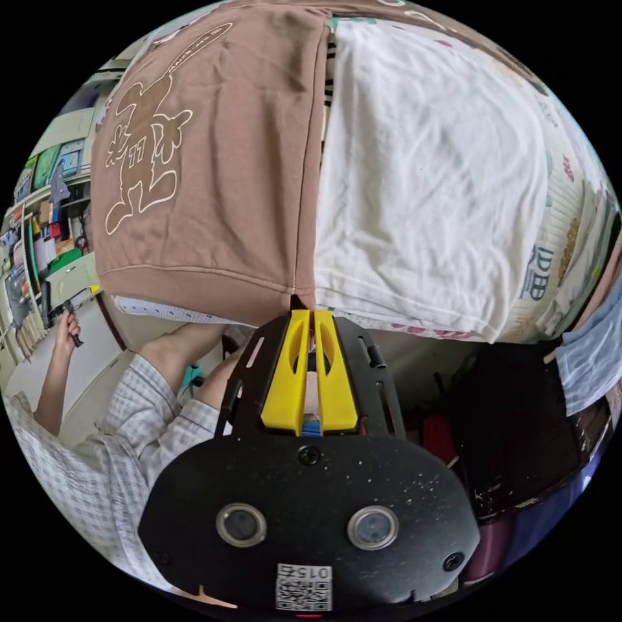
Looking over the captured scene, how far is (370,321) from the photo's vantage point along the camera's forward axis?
1.224 feet

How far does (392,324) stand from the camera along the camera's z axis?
366 millimetres

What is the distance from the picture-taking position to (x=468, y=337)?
319 mm

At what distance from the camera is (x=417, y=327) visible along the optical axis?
13.65 inches

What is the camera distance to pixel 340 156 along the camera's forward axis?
8.18 inches
